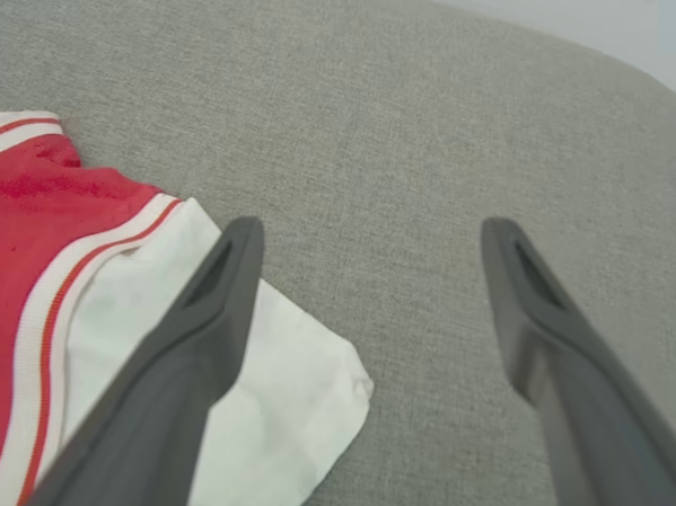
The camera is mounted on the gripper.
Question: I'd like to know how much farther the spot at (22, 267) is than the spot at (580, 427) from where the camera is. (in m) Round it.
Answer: 0.14 m, approximately.

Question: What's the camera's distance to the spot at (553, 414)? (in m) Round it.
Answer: Estimated at 0.08 m.

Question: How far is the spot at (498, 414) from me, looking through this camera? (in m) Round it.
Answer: The depth is 0.23 m.

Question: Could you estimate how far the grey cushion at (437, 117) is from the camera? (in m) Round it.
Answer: I'd estimate 0.32 m.

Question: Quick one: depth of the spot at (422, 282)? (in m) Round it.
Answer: 0.26 m.

